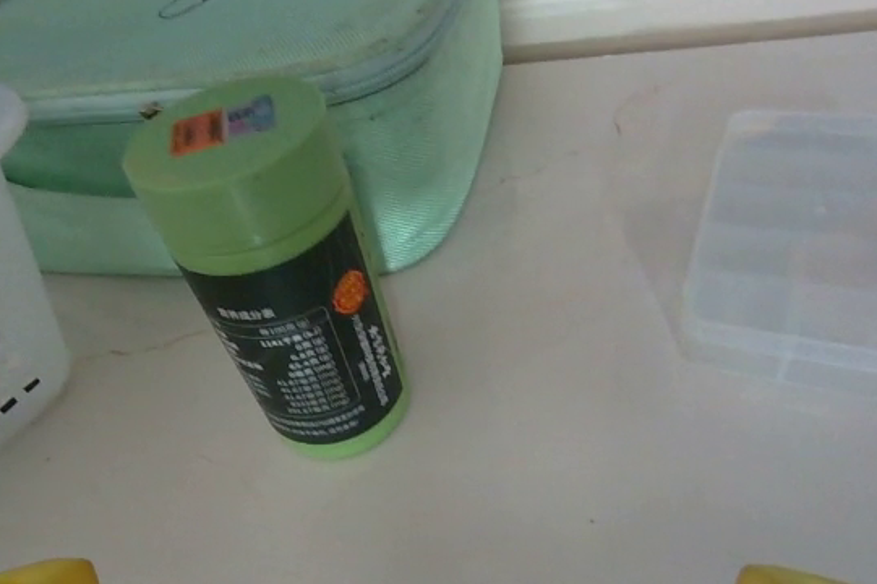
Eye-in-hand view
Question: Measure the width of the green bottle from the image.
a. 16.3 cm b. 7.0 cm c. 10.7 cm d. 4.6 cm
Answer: d

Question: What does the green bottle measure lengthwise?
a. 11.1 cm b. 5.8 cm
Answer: a

